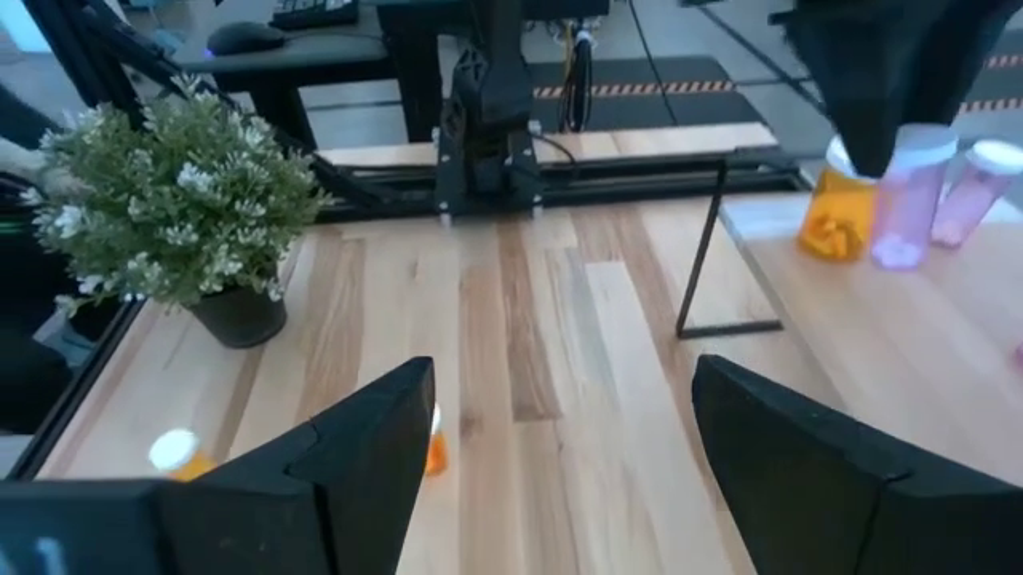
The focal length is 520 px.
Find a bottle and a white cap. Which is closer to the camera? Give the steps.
Bottle: pixel (993, 168), depth ≈ 28.9 cm
White cap: pixel (171, 452), depth ≈ 33.2 cm
Comparison: 28.9 < 33.2
Answer: bottle
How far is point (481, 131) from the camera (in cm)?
54.0
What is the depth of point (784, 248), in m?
0.33
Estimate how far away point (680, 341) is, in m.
0.47
